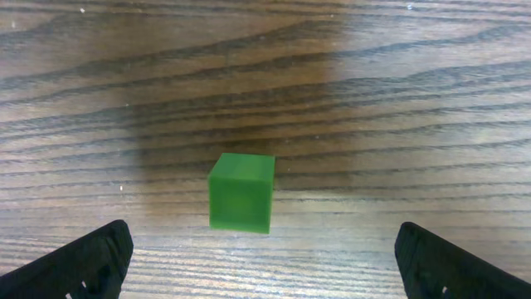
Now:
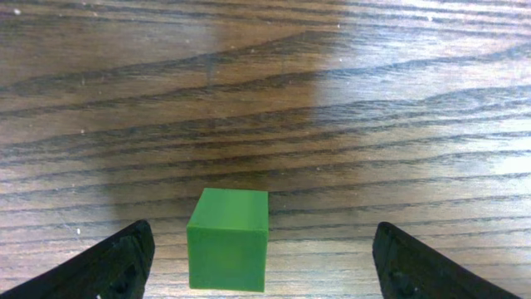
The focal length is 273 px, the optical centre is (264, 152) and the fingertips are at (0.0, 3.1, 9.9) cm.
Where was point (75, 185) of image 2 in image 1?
[120, 149]
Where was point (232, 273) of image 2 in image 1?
[244, 216]
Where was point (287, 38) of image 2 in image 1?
[290, 27]
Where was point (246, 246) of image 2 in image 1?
[255, 193]
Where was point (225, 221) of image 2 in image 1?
[238, 173]
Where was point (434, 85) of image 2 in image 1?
[415, 64]
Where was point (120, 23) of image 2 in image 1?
[159, 17]
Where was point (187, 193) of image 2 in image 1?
[207, 157]
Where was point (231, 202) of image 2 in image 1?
[244, 162]
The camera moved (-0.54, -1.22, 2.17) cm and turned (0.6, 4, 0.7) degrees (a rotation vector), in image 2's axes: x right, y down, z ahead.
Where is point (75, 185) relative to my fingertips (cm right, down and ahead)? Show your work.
In image 1: (120, 149)
Lens distortion: small
Corrected for the turn = (120, 149) rotated by (-0.6, -4, -0.7) degrees = (95, 154)
Parallax in y = 154 − 185 = -31 px
Pixels from centre = 154 − 152 = 2 px
Depth = (focal length × move down − pixels from centre × move ahead) / parallax = (273 × (-1.22) − 2 × 2.17) / (-31) = (-333.06 − 4.34) / (-31) = -337.4 / (-31) = 10.9 cm
Right of the camera = (x − centre x) × depth / focal length = (75 − 264) × 10.9 / 273 = -7.5 cm
Down from the camera = (y − centre y) × depth / focal length = (185 − 152) × 10.9 / 273 = 1.3 cm
Offset = (right, down, depth) − fingertips = (-7.5, 1.3, 10.9) − (0.0, 3.1, 9.9) = (-7.5, -1.8, 1.0) cm
Between the fingers? no
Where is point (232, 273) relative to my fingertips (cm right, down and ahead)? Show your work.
In image 1: (244, 216)
Lens distortion: small
Corrected for the turn = (244, 216) rotated by (-0.6, -4, -0.7) degrees = (225, 220)
Parallax in y = 220 − 273 = -53 px
Pixels from centre = 220 − 152 = 68 px
Depth = (focal length × move down − pixels from centre × move ahead) / parallax = (273 × (-1.22) − 68 × 2.17) / (-53) = (-333.06 − 147.56) / (-53) = -480.62 / (-53) = 9.1 cm
Right of the camera = (x − centre x) × depth / focal length = (232 − 264) × 9.1 / 273 = -1.1 cm
Down from the camera = (y − centre y) × depth / focal length = (273 − 152) × 9.1 / 273 = 4.0 cm
Offset = (right, down, depth) − fingertips = (-1.1, 4.0, 9.1) − (0.0, 3.1, 9.9) = (-1.1, 0.9, -0.8) cm
Between the fingers? yes
